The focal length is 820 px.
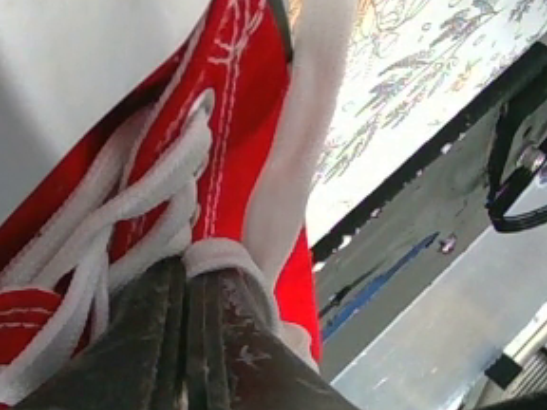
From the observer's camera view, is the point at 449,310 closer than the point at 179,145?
No

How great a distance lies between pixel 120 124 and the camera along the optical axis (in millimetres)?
104

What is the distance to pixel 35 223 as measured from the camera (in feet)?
0.32

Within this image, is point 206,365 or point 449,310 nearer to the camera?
point 206,365

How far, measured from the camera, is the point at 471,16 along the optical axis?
268 millimetres

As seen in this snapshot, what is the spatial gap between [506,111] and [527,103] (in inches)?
0.42

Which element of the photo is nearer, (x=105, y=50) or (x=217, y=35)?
(x=105, y=50)

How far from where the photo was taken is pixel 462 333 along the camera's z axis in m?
0.59

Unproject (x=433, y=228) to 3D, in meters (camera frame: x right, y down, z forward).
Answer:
(0.071, 0.010, 0.373)

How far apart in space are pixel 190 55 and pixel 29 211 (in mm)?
28

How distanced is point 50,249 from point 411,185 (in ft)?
0.76

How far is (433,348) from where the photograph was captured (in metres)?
0.55

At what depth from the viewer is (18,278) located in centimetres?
10.0

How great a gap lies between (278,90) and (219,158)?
18 millimetres

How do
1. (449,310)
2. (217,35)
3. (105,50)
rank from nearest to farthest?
1. (105,50)
2. (217,35)
3. (449,310)

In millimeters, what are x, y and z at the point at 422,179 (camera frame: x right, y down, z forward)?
(57, -10, 324)

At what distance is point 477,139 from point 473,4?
9.0 centimetres

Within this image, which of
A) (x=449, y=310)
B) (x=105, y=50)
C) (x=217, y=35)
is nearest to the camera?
(x=105, y=50)

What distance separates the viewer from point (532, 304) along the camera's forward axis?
760 mm

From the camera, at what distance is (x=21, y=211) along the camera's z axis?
9.1 centimetres

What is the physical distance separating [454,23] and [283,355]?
19.0 cm

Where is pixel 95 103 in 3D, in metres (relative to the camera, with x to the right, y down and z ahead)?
(-0.020, -0.011, 0.089)

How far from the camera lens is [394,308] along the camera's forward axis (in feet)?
1.32
